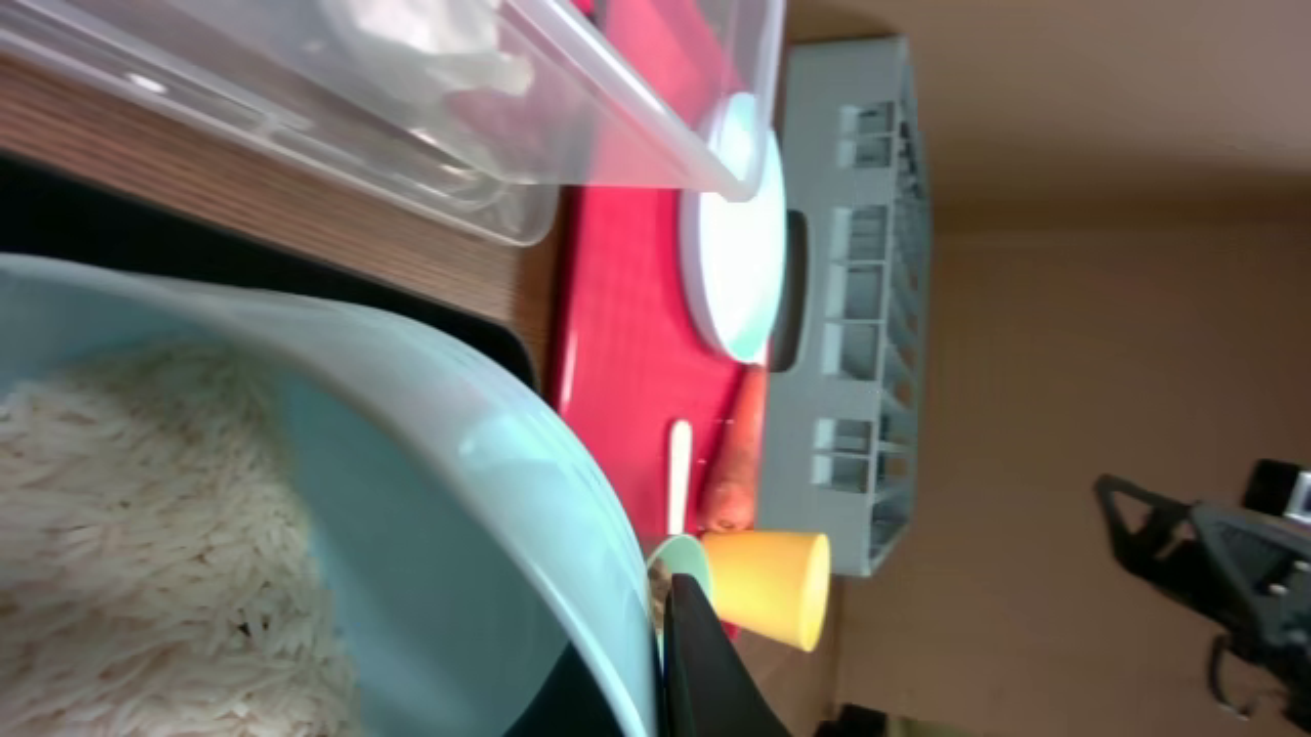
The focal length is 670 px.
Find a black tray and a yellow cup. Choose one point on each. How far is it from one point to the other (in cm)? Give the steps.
Black tray: at (66, 222), depth ~ 12.1 cm
Yellow cup: at (767, 564), depth ~ 42.9 cm
Offset across the image ~ 23.5 cm
Depth offset = 42.9 - 12.1 = 30.8 cm
Distance = sqrt(offset across the image**2 + depth offset**2) = sqrt(23.5**2 + 30.8**2) = 38.7 cm
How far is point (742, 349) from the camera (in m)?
0.48
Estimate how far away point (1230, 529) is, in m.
0.42
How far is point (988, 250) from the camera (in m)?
1.01
